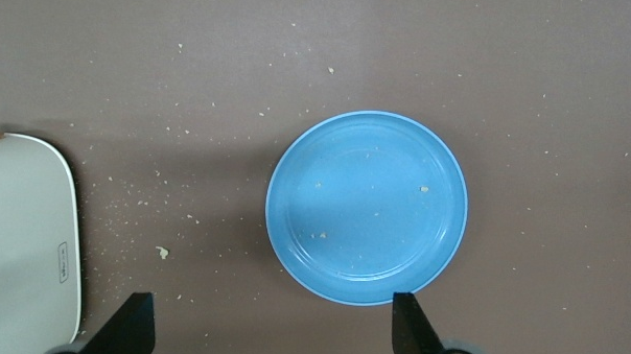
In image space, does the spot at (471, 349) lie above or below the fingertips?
below

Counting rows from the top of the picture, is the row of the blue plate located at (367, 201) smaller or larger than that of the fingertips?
smaller

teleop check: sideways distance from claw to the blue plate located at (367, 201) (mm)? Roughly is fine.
right by 79

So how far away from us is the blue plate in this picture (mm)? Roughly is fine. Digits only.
415

